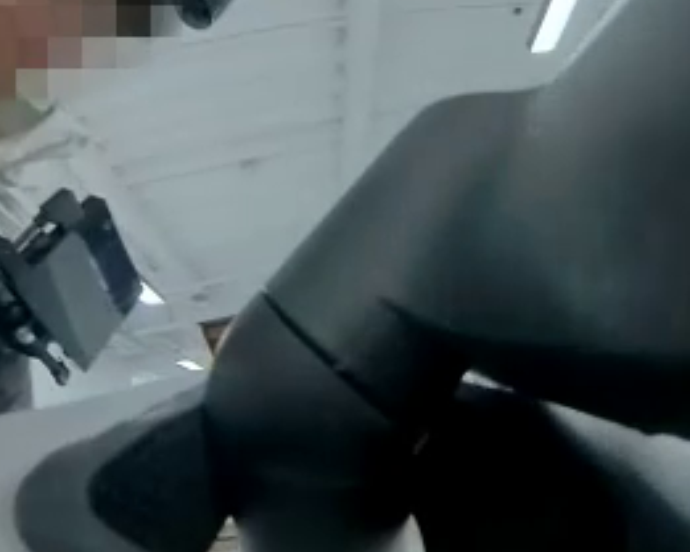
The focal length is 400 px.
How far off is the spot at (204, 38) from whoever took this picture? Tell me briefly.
Maybe 1.68 metres.
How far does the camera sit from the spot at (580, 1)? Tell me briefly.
1.93 metres from the camera.
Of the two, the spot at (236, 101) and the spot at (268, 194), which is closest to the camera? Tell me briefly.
the spot at (236, 101)
